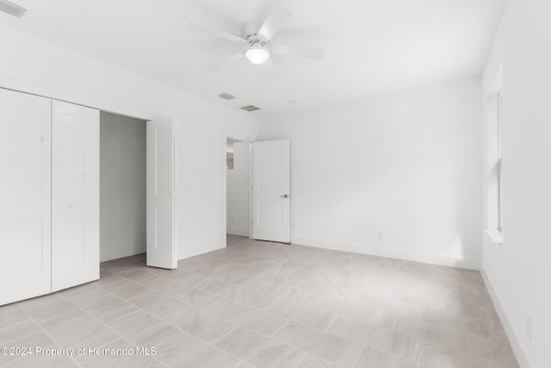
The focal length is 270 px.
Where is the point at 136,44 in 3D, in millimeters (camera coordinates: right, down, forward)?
(-1566, -1571, 3021)

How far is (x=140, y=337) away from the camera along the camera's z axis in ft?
7.11

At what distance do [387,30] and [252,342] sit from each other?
3138 millimetres

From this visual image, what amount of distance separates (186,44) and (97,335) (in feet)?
9.71

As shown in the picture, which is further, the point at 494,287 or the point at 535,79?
the point at 494,287

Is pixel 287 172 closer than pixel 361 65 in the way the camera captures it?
No

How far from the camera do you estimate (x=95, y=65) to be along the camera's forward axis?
339 centimetres

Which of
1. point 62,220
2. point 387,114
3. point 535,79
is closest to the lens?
point 535,79

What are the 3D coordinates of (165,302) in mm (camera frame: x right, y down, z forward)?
(-1147, 1242, 2803)

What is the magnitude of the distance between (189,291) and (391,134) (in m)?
3.93

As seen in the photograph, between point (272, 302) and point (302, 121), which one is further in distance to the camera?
point (302, 121)

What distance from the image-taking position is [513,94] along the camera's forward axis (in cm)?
210

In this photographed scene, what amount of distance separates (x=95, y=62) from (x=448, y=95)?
4.97 m

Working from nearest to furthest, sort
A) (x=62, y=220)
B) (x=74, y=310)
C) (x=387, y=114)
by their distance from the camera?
(x=74, y=310) → (x=62, y=220) → (x=387, y=114)

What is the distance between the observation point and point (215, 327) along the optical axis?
7.66 feet

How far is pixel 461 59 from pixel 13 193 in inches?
210

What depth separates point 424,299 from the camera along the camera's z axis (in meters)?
2.91

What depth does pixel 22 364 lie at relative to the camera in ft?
6.02

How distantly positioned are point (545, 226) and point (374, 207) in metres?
3.30

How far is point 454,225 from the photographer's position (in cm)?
406

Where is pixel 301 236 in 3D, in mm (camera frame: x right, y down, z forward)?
(543, 1086, 5547)

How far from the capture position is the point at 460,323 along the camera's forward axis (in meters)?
2.39

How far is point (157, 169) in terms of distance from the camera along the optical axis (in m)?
4.02
